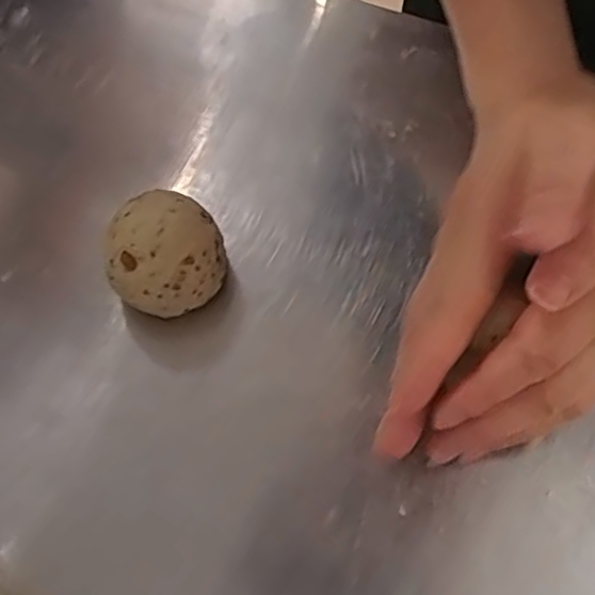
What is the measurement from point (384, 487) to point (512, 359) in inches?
16.66

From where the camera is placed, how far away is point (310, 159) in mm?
534

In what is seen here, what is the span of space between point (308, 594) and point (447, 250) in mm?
414

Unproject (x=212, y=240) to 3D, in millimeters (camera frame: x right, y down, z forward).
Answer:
(-37, -25, 296)

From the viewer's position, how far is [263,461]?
0.61 meters

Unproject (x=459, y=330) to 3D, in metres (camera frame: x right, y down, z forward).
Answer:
(0.056, 0.011, 0.236)

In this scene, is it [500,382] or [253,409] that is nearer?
[500,382]

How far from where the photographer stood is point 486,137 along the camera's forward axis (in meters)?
0.25

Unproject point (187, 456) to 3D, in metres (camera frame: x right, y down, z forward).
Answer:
(-0.089, 0.129, 0.567)

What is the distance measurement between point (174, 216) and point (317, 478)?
396 millimetres

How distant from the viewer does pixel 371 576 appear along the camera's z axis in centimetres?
59.4

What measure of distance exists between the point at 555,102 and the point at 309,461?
0.45 metres

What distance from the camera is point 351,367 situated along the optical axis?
25.97 inches

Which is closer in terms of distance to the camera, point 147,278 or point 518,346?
point 518,346

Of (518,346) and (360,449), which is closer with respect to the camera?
(518,346)

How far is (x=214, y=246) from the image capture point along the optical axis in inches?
11.68

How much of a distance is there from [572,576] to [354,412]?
22.5 centimetres

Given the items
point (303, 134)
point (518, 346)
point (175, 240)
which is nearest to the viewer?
point (518, 346)

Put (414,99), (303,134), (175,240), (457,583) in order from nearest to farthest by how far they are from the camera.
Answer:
(175,240) → (414,99) → (303,134) → (457,583)

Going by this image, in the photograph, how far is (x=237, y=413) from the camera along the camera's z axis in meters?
0.61

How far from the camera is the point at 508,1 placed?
0.28 metres

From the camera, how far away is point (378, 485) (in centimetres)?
63.0

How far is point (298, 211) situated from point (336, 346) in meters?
0.16
